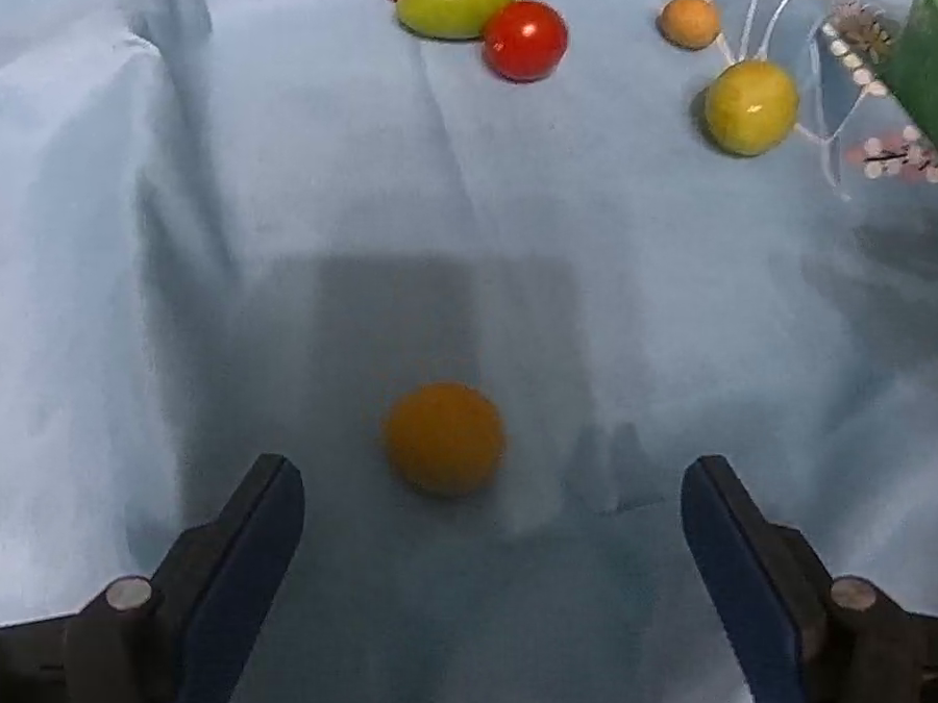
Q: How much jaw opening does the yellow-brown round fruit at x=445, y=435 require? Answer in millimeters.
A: It measures about 27 mm.
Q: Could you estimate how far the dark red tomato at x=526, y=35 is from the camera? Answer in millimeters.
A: Depth: 213 mm.
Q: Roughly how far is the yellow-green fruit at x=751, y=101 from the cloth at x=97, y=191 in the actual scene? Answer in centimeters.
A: Looks like 21 cm.
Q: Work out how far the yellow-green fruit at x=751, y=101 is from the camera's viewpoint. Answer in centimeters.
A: That's 21 cm.
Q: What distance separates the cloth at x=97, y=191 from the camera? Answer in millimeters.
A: The depth is 146 mm.
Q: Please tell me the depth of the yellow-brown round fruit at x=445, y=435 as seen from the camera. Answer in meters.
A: Around 0.14 m.
